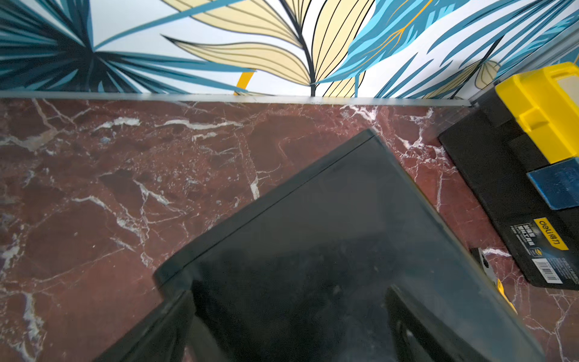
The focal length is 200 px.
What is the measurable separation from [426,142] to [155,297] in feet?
1.832

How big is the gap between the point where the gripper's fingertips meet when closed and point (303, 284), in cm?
1.8

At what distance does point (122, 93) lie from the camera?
0.330 meters

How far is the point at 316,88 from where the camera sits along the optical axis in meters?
0.425

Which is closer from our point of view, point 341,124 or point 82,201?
point 82,201

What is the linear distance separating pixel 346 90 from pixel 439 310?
0.423m

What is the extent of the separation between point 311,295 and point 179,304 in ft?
0.211

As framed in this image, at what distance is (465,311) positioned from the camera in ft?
0.414

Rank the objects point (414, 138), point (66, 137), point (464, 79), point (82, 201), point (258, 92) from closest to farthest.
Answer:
point (82, 201), point (66, 137), point (258, 92), point (414, 138), point (464, 79)

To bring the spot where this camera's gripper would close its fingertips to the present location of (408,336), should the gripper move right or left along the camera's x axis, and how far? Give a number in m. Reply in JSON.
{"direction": "right", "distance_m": 0.047}

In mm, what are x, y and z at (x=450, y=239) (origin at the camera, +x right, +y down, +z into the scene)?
(115, 39, 144)

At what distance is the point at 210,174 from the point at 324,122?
0.234 meters

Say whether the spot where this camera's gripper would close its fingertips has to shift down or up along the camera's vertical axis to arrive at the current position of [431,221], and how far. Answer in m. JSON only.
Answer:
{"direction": "up", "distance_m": 0.022}

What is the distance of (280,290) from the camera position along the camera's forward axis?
10.8cm

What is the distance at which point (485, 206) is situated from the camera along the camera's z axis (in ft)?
1.391

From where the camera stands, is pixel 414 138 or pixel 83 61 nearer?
pixel 83 61

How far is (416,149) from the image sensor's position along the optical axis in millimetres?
443

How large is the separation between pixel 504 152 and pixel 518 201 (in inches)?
3.49

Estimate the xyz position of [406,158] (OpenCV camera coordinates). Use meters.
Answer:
(0.247, -0.042, 0.426)

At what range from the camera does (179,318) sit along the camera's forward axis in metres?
0.083

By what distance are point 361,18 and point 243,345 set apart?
1.327 ft

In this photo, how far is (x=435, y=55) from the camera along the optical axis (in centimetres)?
42.2

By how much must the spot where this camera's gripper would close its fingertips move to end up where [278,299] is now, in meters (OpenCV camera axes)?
(-0.006, 0.008, 0.011)

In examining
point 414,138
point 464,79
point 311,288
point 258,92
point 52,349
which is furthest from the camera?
point 464,79

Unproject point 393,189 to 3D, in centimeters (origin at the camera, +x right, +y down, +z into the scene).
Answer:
(7.6, 0.7, 14.9)

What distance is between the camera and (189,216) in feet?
0.914

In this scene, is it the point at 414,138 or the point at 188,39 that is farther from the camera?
the point at 414,138
